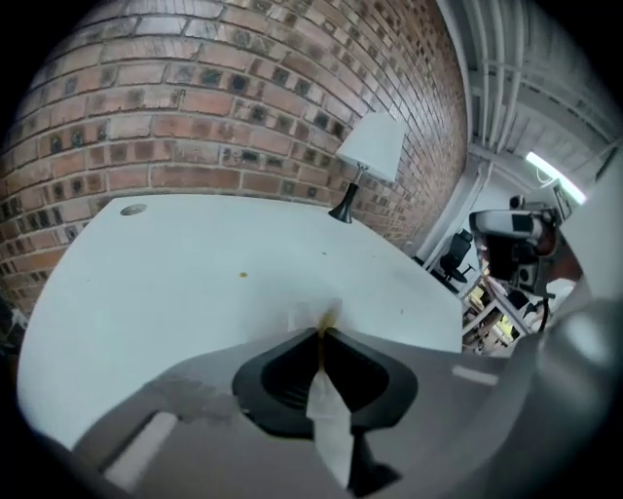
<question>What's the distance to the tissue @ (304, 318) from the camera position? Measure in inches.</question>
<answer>6.1 in</answer>
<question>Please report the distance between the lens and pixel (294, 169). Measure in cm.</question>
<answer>43.6 cm</answer>
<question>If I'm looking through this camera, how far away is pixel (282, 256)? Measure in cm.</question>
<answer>23.1 cm</answer>
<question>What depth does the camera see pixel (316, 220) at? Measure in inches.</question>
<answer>16.8 in</answer>
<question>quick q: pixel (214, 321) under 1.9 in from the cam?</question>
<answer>no</answer>
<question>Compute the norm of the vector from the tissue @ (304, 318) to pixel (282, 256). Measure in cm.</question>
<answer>10.9 cm</answer>
